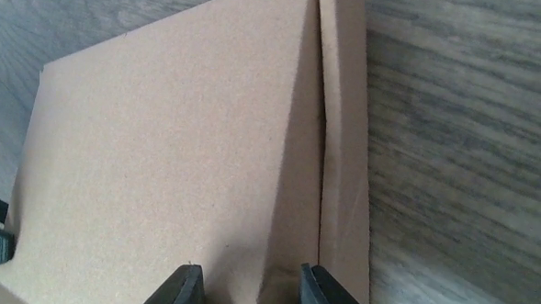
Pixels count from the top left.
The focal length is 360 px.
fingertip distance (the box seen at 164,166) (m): 0.053
